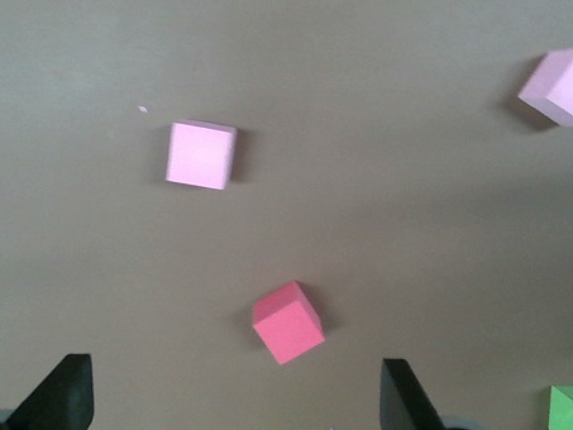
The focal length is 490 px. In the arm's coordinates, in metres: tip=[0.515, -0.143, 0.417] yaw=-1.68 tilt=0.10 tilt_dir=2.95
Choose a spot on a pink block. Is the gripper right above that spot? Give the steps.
Pink block: pixel (285, 318)
Spot straight below the gripper: (262, 184)
Error right in the image ~ 0.024 m
Error up in the image ~ -0.144 m
Image right, in the arm's axes = (cos(yaw), sin(yaw)) = (cos(-1.68), sin(-1.68)) = (-0.109, -0.994)
Image up, in the arm's axes = (-sin(yaw), cos(yaw)) = (0.994, -0.109)
Move = error right * image right + error up * image up = 0.024 * (-0.109, -0.994) + (-0.144) * (0.994, -0.109) = (-0.146, -0.008) m
Goal = tip + move = (0.515, -0.143) + (-0.146, -0.008) = (0.369, -0.151) m
Length of the move = sqrt((-0.146)**2 + (-0.008)**2) = 0.146 m
Lined up (within 0.02 m)? 0.146 >= 0.02, so no
